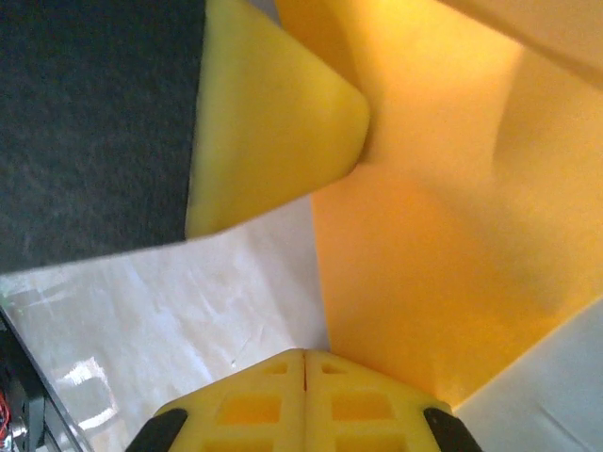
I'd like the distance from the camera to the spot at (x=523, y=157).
6.1 cm.
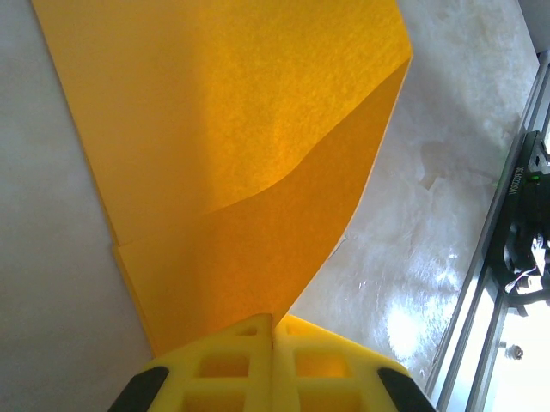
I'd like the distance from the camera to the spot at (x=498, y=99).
31.0 cm.
